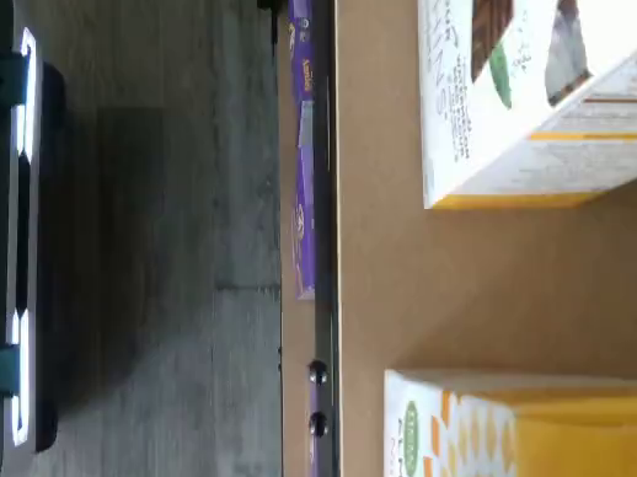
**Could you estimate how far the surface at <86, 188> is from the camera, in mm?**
approximately 974 mm

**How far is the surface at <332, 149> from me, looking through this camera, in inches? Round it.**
approximately 10 in

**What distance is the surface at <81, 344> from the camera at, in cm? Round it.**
approximately 94 cm

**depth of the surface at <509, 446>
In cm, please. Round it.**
approximately 11 cm

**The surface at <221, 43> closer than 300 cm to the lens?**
yes

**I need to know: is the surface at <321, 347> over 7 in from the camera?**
yes

